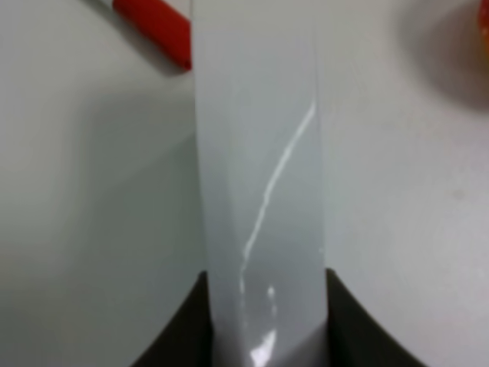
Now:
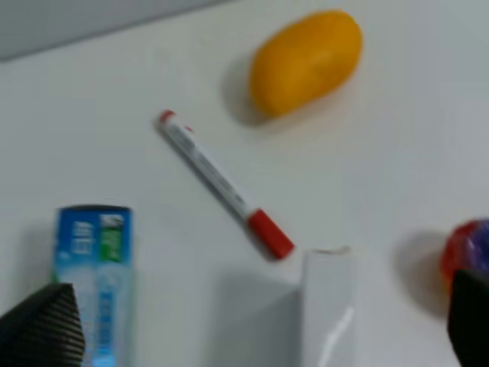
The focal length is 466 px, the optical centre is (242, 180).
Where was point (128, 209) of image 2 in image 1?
out of view
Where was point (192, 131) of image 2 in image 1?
out of view
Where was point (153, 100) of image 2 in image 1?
out of view
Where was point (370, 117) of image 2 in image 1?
out of view
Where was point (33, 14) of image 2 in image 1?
out of view
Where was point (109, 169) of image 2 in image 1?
out of view
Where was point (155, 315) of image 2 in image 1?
out of view
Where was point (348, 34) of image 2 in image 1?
out of view
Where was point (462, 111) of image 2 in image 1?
out of view
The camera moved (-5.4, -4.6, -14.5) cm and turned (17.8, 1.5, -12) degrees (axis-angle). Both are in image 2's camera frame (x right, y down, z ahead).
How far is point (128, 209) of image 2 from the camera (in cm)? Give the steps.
In image 1: out of view, so can't triangulate
Estimated depth ≈ 27.0 cm
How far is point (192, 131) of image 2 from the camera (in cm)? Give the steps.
In image 1: out of view, so can't triangulate
Estimated depth ≈ 34.9 cm
